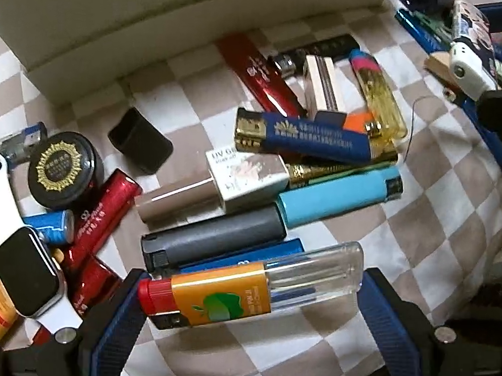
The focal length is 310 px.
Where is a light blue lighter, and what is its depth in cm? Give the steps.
Pixel: (337, 195)
Opposite edges: (335, 179), (345, 213)
Size in the image = √((345 - 335)² + (213 - 179)²) = 35 px
Physical size ≈ 2.0 cm
Distance = focal length · physical size / size in the image = 310 · 2.0 / 35 = 17.7 cm
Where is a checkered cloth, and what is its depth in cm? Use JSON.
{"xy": [280, 353], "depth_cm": 14.6}
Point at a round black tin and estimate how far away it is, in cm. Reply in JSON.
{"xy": [63, 169], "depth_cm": 13.9}
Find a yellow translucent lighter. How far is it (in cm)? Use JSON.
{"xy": [377, 95], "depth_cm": 18.0}
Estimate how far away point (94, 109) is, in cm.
17.1
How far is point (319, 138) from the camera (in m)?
0.161
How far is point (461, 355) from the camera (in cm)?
5.9
